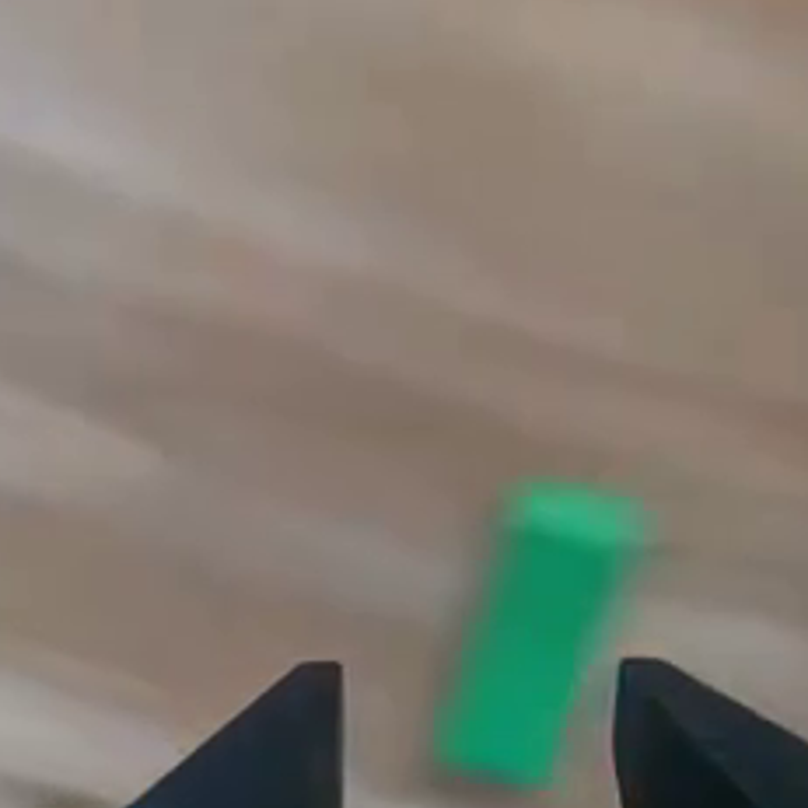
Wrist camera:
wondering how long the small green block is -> 53 millimeters
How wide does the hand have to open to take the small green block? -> 21 millimeters
